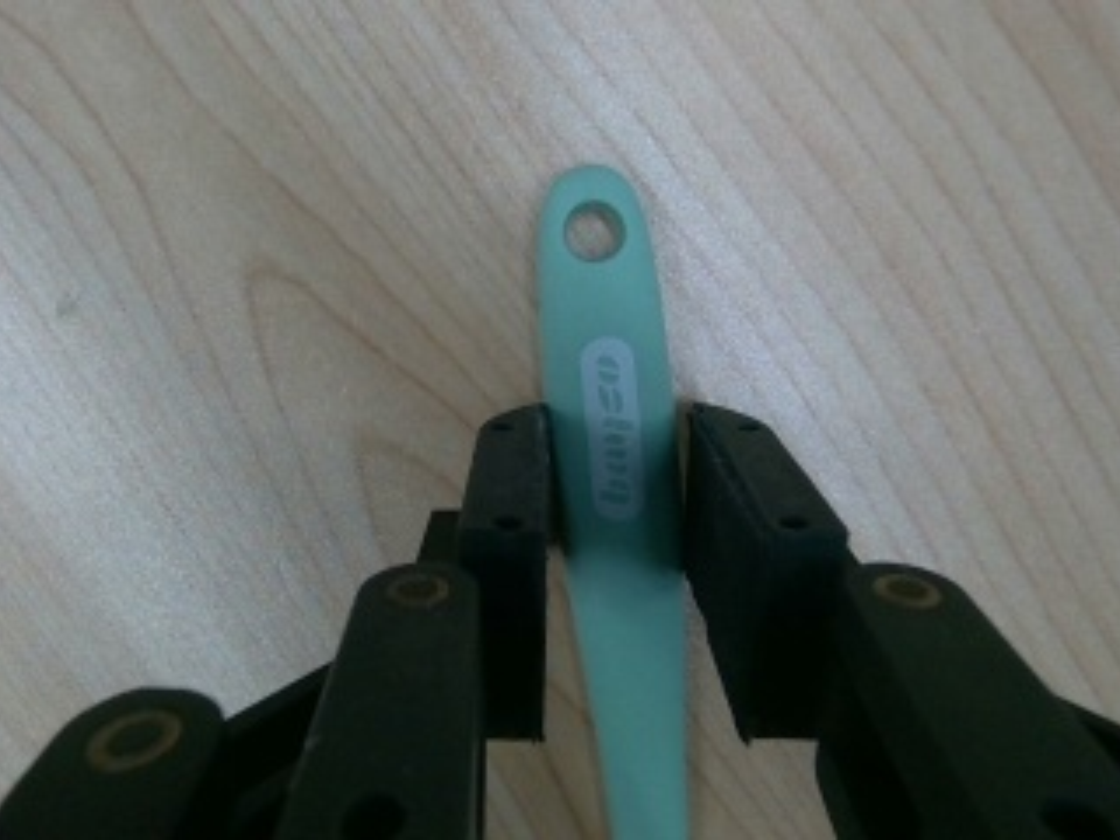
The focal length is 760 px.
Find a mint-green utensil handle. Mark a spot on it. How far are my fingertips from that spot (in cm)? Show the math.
Where the fingertips would meet: at (615, 463), depth ≈ 11.2 cm
Mint-green utensil handle: at (603, 358), depth ≈ 9.7 cm
Ahead = object depth - fingertip depth = 9.7 - 11.2 = -1.5 cm
Right of the fingertips ≈ -0.3 cm
Down from the fingertips ≈ -1.4 cm
Distance = √(ahead² + right² + down²) = √((-1.5)² + (-0.3)² + (-1.4)²) = 2.1 cm
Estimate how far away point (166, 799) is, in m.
0.050
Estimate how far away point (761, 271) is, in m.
0.109
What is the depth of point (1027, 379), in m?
0.112
